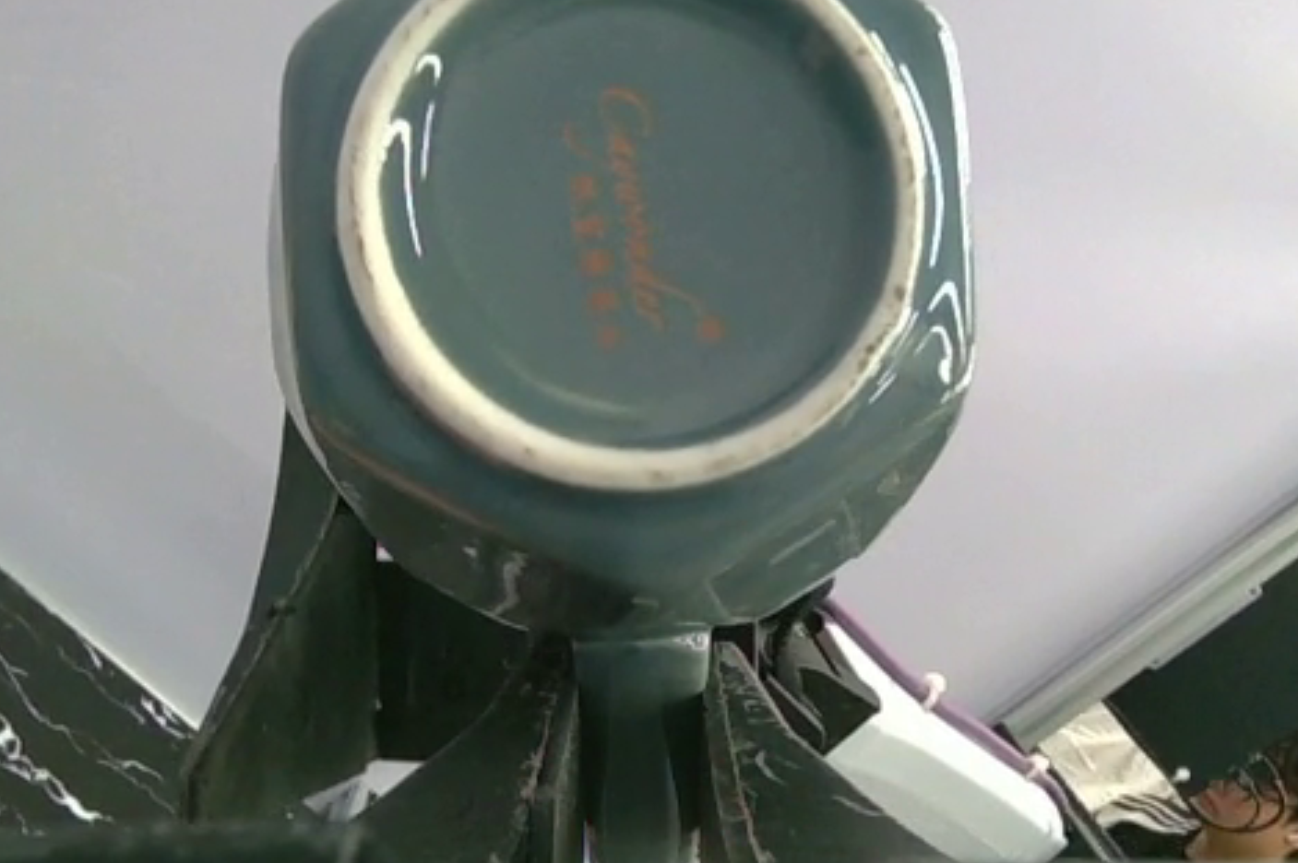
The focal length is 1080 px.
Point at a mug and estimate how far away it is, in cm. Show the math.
Pixel: (624, 258)
Edge pixels: (280, 141), (892, 515)
Apparent size = √((892 − 280)² + (515 − 141)²) = 717 px
Physical size ≈ 6.1 cm
Depth = focal length × physical size / apparent size = 1080 × 6.1 / 717 = 9.2 cm
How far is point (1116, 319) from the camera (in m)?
0.734
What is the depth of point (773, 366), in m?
0.085
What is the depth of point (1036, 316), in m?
0.729
